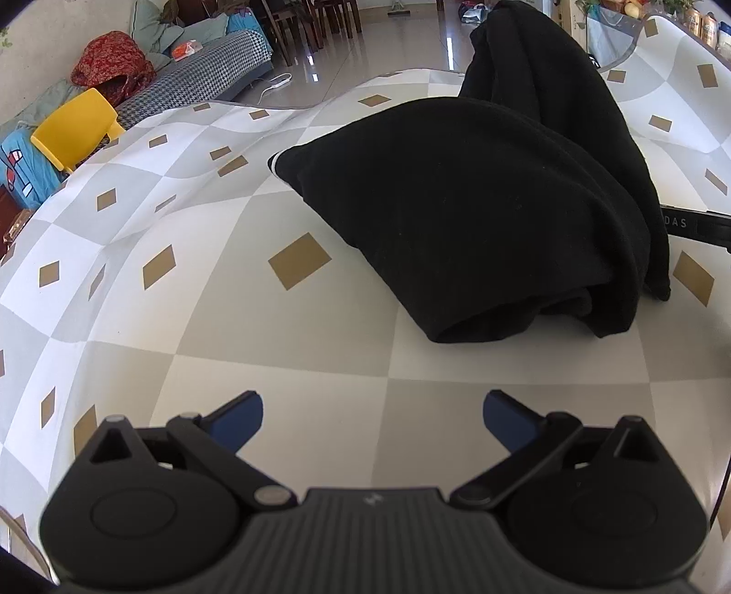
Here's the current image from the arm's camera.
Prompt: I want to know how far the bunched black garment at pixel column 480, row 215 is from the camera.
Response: 12.6 centimeters.

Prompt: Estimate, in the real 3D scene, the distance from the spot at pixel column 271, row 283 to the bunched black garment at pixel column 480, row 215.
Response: 18.4 centimeters.

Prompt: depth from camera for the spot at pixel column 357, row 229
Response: 19.9 centimeters.

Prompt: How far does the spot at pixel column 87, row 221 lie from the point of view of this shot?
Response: 44.9 centimeters.

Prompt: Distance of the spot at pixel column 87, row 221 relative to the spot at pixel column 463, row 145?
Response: 66.6 centimeters.

